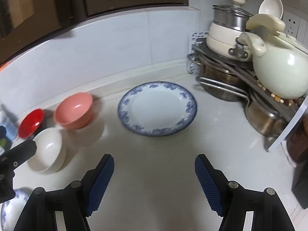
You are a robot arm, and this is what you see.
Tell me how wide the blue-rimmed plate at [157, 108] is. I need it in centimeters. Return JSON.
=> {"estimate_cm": 21.5}
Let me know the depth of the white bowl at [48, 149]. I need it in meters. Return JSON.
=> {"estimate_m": 0.302}
